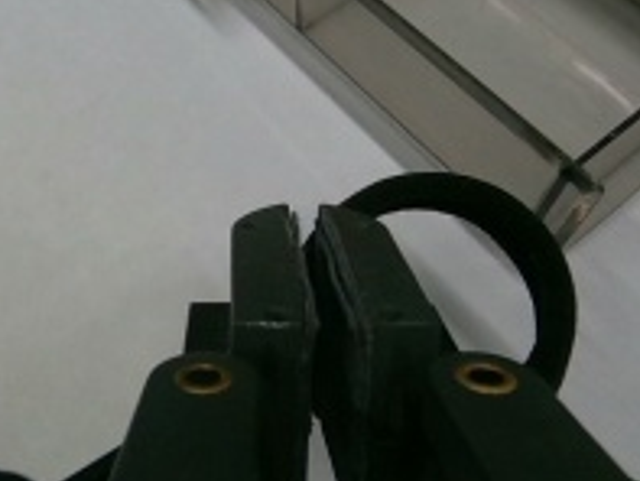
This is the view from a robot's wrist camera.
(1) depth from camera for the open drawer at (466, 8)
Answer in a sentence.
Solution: The estimated depth of the open drawer at (466, 8) from the camera is 17.8 centimeters.
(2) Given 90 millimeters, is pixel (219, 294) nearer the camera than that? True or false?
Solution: False
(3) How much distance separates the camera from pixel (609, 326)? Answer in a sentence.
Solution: In this image, the depth of pixel (609, 326) is roughly 14.3 centimeters.
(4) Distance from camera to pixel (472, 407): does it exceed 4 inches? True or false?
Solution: False
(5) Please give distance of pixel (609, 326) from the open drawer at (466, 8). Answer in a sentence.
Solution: Pixel (609, 326) and the open drawer at (466, 8) sit about 8.4 centimeters from each other.
